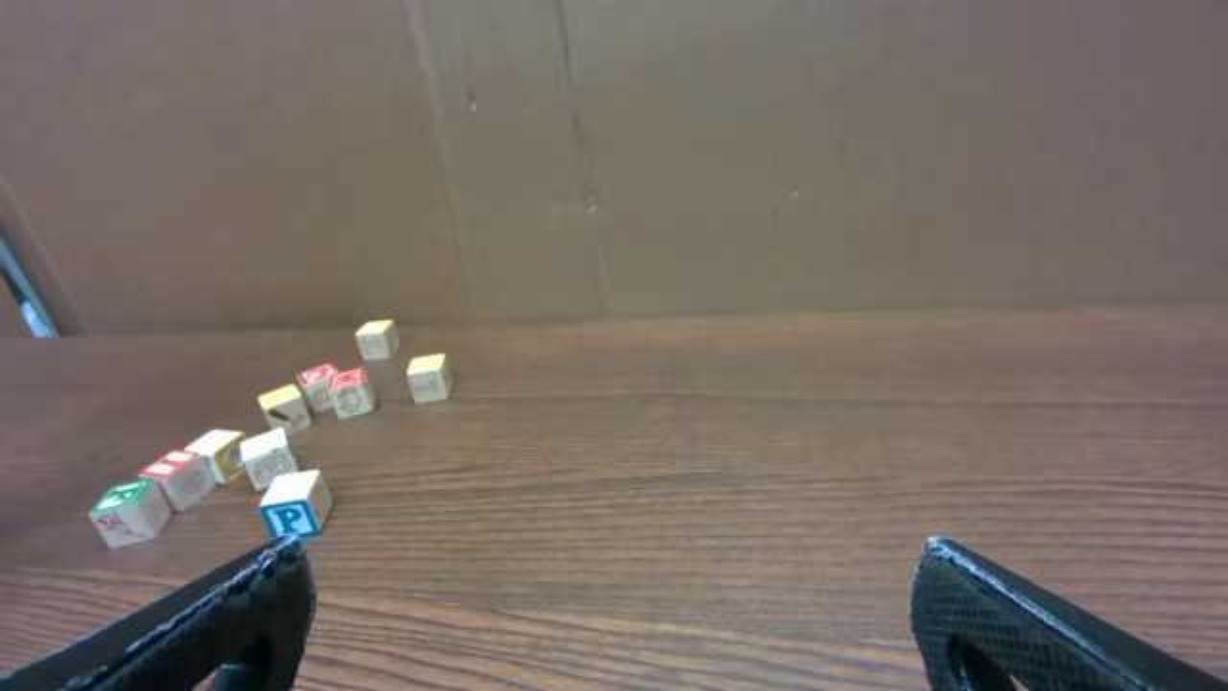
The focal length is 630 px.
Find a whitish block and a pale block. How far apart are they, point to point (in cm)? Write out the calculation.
Whitish block: pixel (129, 515), depth ~ 40.4 cm
Pale block: pixel (265, 453), depth ~ 44.0 cm
Difference in the image plane ~ 7.8 cm
Depth difference = 44.0 - 40.4 = 3.6 cm
Distance = sqrt(difference in the image plane**2 + depth difference**2) = sqrt(7.8**2 + 3.6**2) = 8.6 cm
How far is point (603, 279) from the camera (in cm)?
63.9
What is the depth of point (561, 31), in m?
0.542
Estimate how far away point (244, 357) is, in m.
0.692
